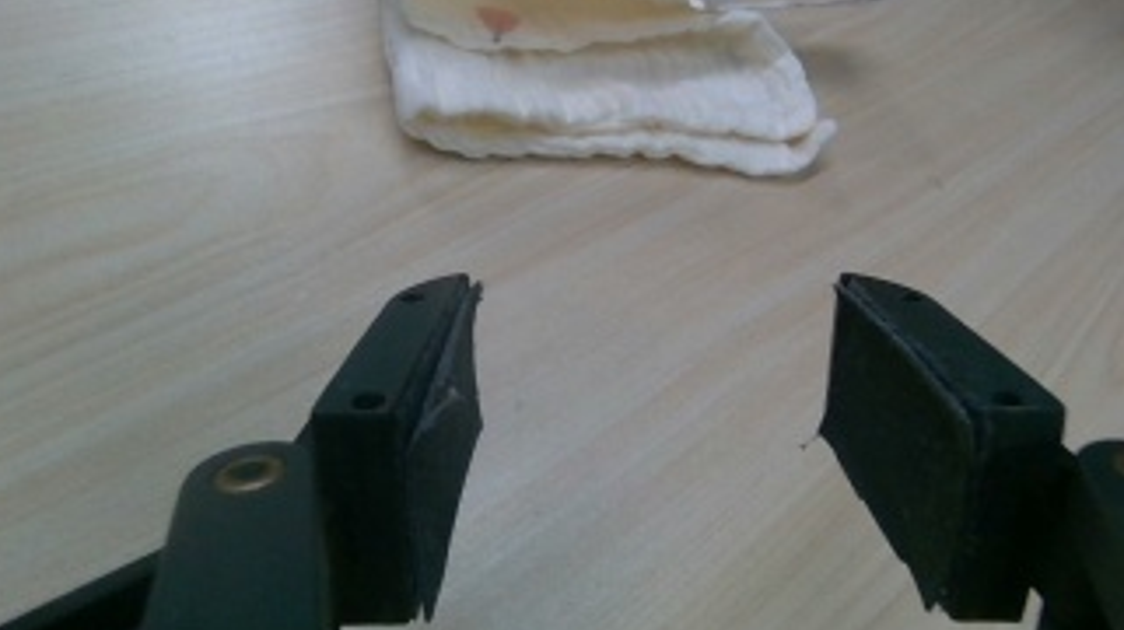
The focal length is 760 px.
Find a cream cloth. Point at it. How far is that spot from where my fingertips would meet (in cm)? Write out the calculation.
Where the fingertips would meet: at (650, 327), depth ≈ 11.2 cm
Cream cloth: at (558, 57), depth ≈ 24.3 cm
Ahead = object depth − fingertip depth = 24.3 − 11.2 = 13.1 cm
Right of the fingertips ≈ -1.7 cm
Down from the fingertips ≈ -7.9 cm
Distance = √(ahead² + right² + down²) = √(13.1² + (-1.7)² + (-7.9)²) = 15.4 cm
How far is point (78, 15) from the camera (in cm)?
20.7
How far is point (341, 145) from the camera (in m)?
0.201
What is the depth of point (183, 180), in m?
0.181
